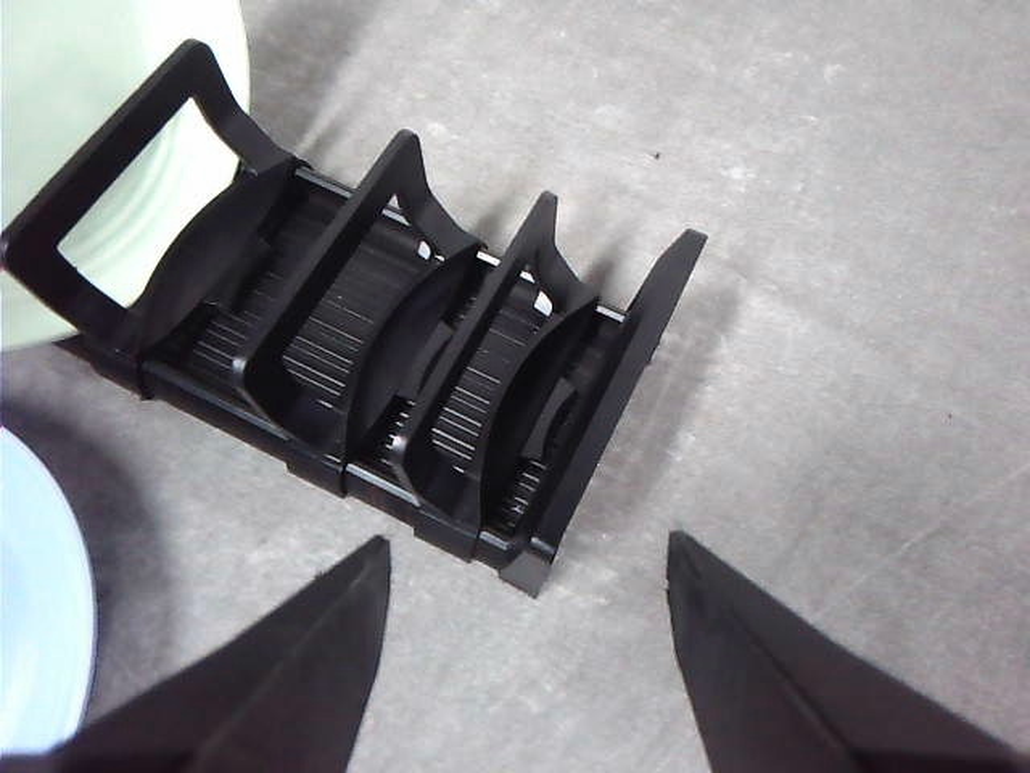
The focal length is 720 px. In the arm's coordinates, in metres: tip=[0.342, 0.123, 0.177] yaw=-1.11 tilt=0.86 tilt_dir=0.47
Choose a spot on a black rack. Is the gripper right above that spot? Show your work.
Black rack: at (435, 379)
Spot straight below the gripper: (529, 669)
Gap right in the picture ~ -0.028 m
Gap up in the picture ~ 0.069 m
Picture right, in the arm's axes = (cos(yaw), sin(yaw)) = (cos(-1.11), sin(-1.11)) = (0.445, -0.896)
Picture up, in the arm's axes = (-sin(yaw), cos(yaw)) = (0.896, 0.445)
Move = gap right * picture right + gap up * picture up = -0.028 * (0.445, -0.896) + 0.069 * (0.896, 0.445) = (0.049, 0.056) m
New position = tip + move = (0.342, 0.123) + (0.049, 0.056) = (0.391, 0.179) m
Length of the move = sqrt(0.049**2 + 0.056**2) = 0.074 m
Lined up (within 0.02 m)? 0.074 >= 0.02, so no
